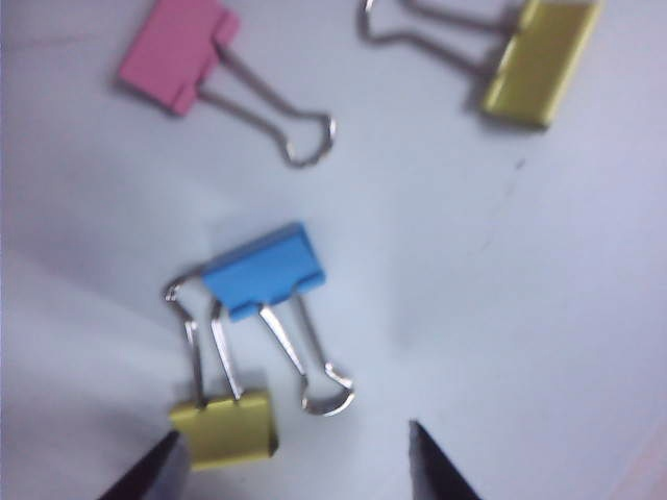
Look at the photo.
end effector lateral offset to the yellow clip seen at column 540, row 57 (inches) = 2 to the right
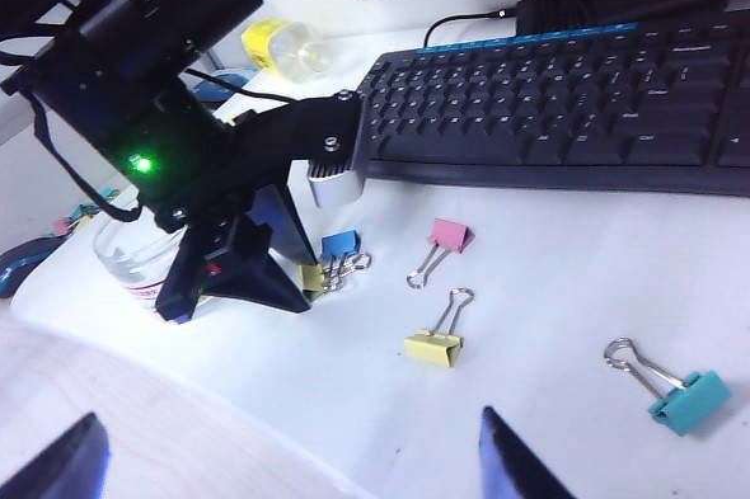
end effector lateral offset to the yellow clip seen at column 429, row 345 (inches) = 2 to the right
